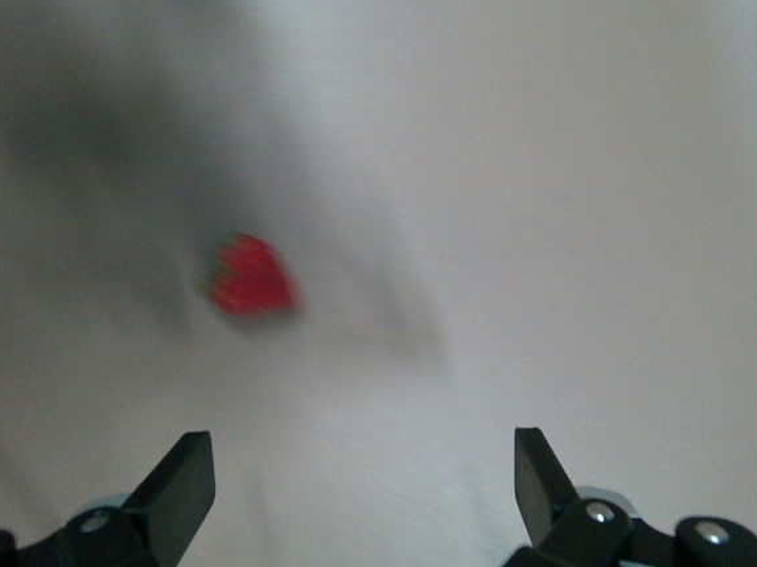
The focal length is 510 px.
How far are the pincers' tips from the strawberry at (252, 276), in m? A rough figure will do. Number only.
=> 0.08
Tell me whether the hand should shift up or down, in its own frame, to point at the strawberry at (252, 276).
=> up
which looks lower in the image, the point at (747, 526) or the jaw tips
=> the point at (747, 526)
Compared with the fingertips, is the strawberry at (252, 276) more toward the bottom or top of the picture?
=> top
